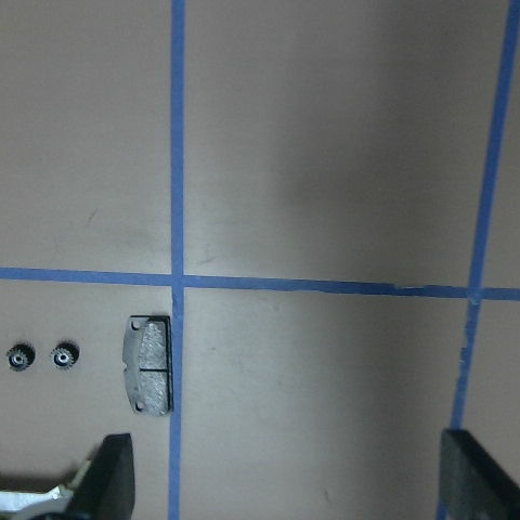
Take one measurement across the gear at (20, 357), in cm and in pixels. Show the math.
Real size ≈ 2.4 cm
Edges: (20, 343), (20, 371)
Apparent size = 371 - 343 = 28 px
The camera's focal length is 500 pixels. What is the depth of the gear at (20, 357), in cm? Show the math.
Distance = focal length · real size / apparent size = 500 · 2.4 / 28 = 42.9 cm
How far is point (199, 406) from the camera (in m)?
0.458
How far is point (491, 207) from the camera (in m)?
0.407
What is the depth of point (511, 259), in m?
0.415
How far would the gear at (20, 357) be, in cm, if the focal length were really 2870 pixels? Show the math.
Distance = focal length · real size / apparent size = 2870 · 2.4 / 28 = 246.0 cm
